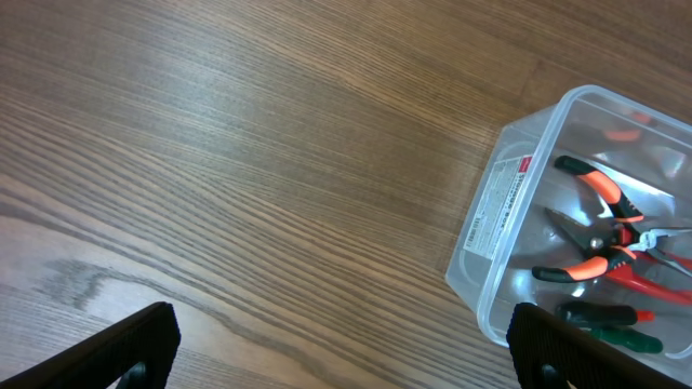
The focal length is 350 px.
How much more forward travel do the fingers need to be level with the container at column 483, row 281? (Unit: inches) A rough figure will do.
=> around 5 inches
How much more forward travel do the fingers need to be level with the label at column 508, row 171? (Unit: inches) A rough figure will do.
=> around 7 inches
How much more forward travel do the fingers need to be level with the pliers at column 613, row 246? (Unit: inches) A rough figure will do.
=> around 8 inches
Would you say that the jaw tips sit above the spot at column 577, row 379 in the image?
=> yes
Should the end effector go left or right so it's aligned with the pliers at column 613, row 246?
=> right
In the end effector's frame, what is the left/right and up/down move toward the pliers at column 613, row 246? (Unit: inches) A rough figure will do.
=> 10 inches right / 4 inches down
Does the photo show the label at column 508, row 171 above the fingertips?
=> yes
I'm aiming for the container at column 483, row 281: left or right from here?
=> right
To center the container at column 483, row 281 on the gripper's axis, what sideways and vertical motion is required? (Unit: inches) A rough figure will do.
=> 4 inches right / 3 inches down
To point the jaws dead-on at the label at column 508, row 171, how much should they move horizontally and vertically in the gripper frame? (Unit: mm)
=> 122 millimetres right / 27 millimetres down
